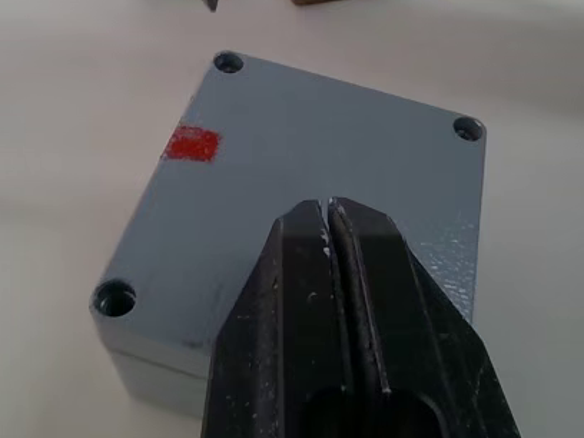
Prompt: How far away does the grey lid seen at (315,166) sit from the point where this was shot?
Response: Approx. 0.125 metres

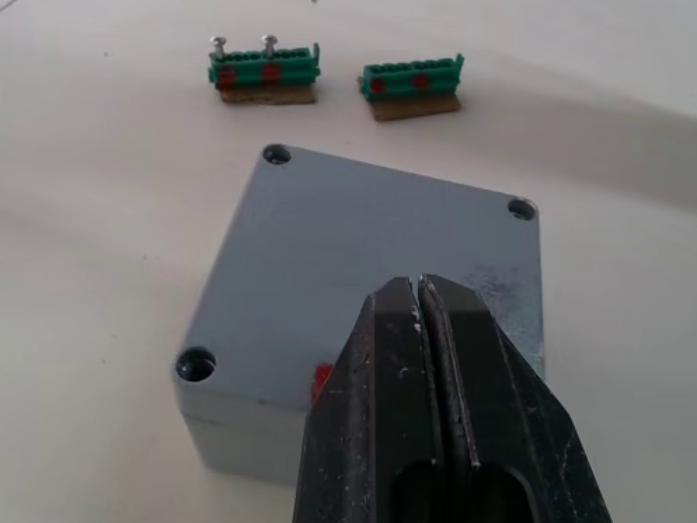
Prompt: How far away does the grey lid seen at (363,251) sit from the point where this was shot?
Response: Approx. 0.130 metres

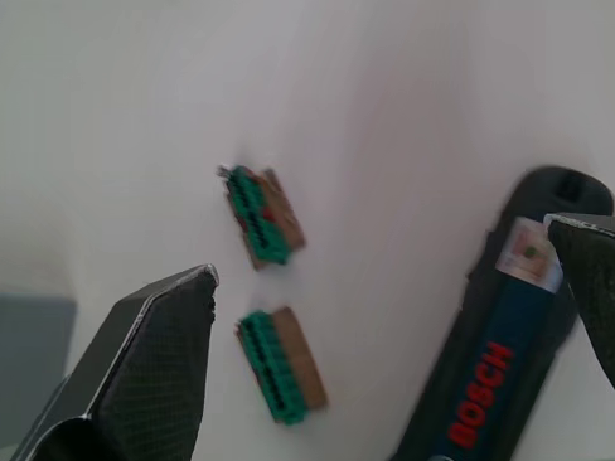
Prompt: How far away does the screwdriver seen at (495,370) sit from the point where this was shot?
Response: Approx. 0.149 metres

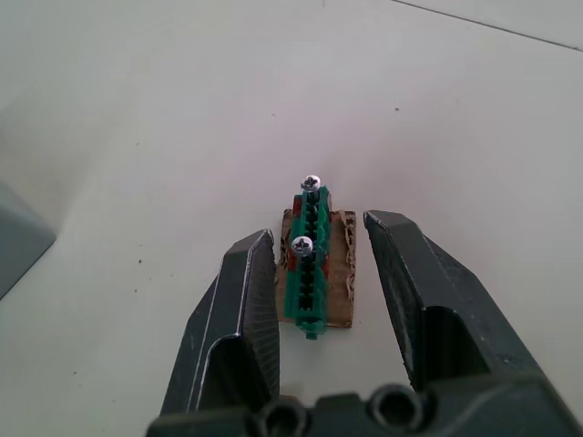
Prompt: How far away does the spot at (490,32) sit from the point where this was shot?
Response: Approx. 0.164 metres

